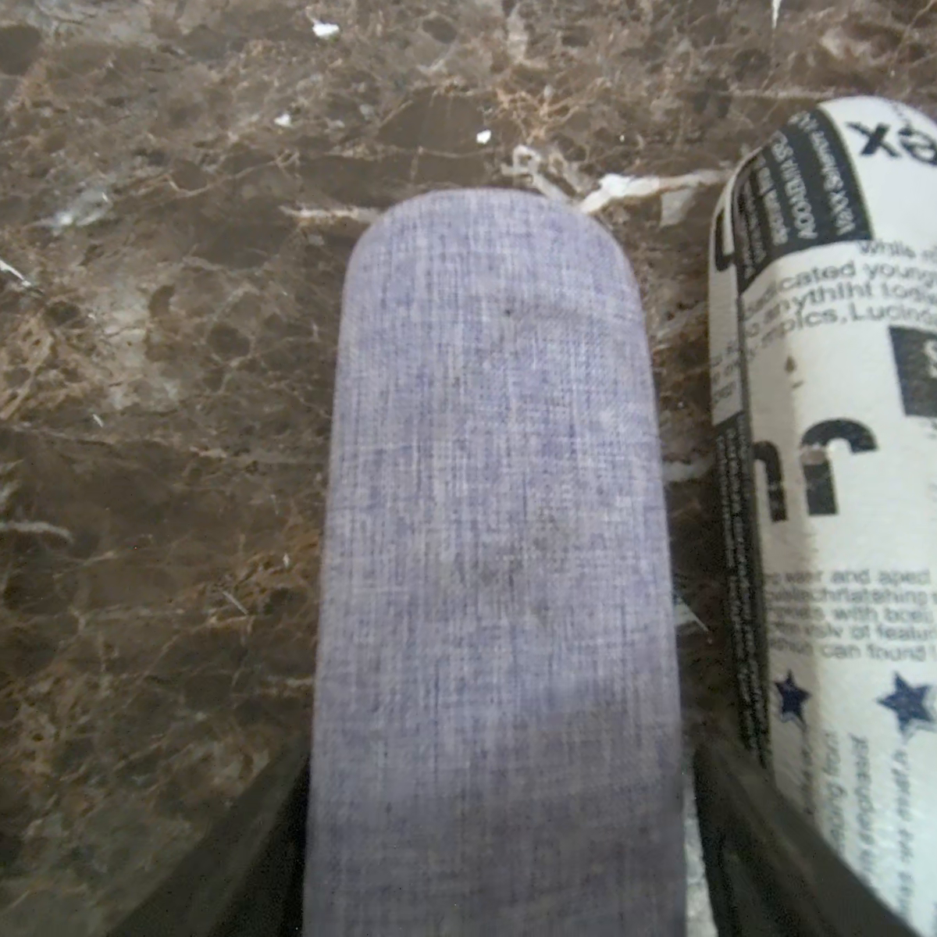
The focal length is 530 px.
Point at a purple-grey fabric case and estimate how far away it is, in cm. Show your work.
Position in the image: (492, 486)
Endpoints: (322, 562), (670, 562)
Span in pixels = 670 − 322 = 348 px
Physical span ≈ 5.8 cm
Depth = focal length × physical span / span in pixels = 530 × 5.8 / 348 = 8.8 cm
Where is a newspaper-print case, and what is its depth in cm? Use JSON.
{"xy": [899, 486], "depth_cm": 8.7}
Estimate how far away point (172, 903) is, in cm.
6.1
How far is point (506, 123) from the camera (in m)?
0.15
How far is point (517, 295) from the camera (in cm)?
9.5
